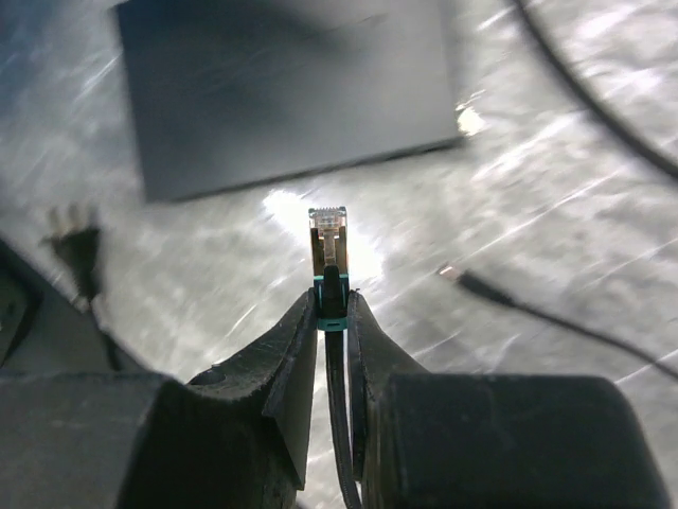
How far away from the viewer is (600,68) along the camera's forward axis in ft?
0.549

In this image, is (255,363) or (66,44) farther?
(66,44)

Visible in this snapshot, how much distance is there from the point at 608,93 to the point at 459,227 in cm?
8.0

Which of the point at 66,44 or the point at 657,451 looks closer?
the point at 657,451

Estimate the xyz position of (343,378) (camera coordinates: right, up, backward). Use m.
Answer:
(-0.001, -0.046, -0.154)

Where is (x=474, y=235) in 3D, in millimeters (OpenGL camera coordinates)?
(58, 7, -188)

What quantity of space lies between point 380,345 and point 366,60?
0.124 meters

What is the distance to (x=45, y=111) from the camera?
0.847ft

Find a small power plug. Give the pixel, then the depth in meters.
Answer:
(76, 250), 0.241 meters

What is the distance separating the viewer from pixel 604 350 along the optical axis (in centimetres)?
17.7

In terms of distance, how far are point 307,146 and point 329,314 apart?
3.11 inches

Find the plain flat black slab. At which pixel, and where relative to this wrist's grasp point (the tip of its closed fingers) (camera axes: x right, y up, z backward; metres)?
[287,95], offset (-0.021, 0.087, -0.032)

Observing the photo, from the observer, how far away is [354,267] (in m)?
0.207

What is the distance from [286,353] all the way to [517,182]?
0.446 feet

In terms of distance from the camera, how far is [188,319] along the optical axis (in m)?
0.240

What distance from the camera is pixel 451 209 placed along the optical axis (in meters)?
0.190

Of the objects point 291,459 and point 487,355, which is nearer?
point 291,459

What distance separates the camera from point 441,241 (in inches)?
7.59

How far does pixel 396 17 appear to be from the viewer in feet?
0.540
